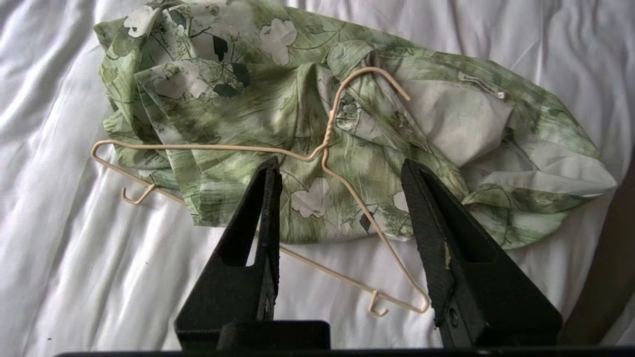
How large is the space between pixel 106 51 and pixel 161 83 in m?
0.09

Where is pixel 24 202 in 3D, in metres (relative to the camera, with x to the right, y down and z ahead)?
(-0.298, 0.022, 0.319)

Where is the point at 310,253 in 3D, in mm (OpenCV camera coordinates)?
(-10, 83, 366)

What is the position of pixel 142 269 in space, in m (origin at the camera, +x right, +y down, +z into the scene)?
(-0.190, 0.096, 0.340)

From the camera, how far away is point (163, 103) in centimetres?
29.4

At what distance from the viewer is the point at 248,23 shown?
32.8 centimetres

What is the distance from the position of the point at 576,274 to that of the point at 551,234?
0.07 metres

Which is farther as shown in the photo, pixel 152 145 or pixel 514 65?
pixel 514 65

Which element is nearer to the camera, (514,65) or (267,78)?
(267,78)

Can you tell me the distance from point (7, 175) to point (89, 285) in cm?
13.6

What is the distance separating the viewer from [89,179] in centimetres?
32.8

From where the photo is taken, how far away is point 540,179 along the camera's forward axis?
365 mm

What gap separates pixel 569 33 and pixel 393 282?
0.39m

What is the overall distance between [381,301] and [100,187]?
13.23 inches

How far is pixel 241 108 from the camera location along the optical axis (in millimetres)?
302

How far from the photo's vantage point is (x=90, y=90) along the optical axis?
1.072 feet

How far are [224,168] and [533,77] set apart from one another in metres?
0.39

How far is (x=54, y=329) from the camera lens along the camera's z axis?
0.33 m

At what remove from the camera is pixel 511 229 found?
36.8 cm

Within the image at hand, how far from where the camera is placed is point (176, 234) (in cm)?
34.5

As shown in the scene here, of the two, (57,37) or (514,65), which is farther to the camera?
(514,65)
